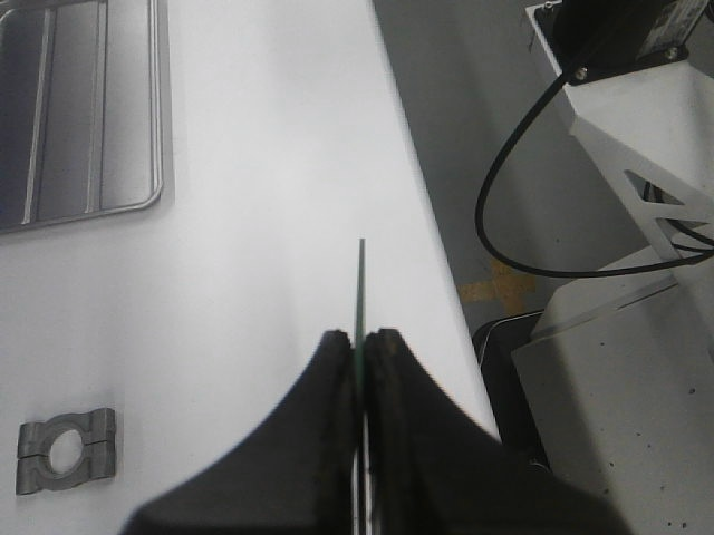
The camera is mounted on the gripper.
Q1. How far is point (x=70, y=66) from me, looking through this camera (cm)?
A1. Point (x=70, y=66) sits about 45.0 cm away.

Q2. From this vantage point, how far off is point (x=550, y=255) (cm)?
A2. 119.1 cm.

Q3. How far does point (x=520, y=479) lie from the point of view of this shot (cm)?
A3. It's 6.5 cm away.

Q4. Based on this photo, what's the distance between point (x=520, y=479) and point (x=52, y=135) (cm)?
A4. roughly 44.7 cm

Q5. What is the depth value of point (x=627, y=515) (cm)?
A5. I'd say 65.0 cm.

